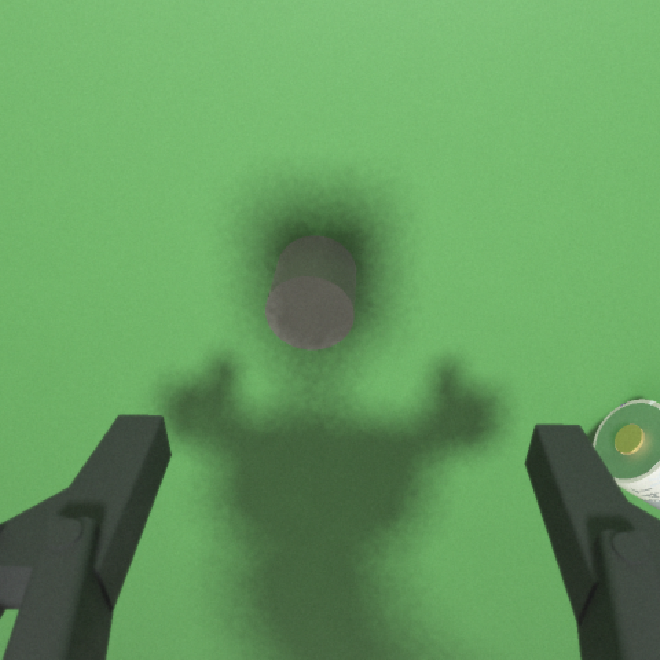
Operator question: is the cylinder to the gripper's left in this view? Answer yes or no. yes
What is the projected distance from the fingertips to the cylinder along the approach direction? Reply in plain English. Approx. 6.6 cm.
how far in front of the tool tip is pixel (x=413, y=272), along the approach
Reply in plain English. 9.0 cm ahead.
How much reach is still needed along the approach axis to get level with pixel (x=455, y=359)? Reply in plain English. 9.1 cm forward.
